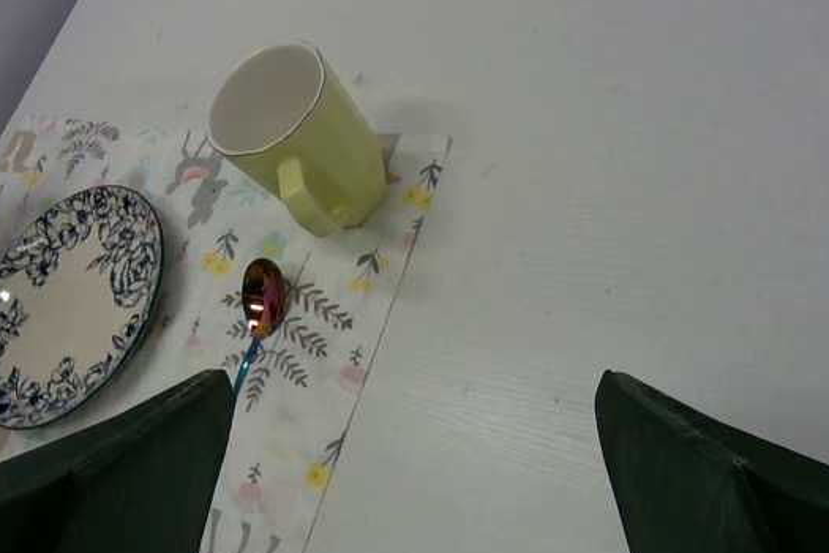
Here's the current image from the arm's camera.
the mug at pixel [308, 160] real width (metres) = 0.073
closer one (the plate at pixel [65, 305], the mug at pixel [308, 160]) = mug
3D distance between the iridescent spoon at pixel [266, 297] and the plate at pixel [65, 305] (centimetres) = 22.3
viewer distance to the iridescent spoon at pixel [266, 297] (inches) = 16.5
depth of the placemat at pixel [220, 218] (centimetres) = 49.5
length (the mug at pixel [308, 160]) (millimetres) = 122
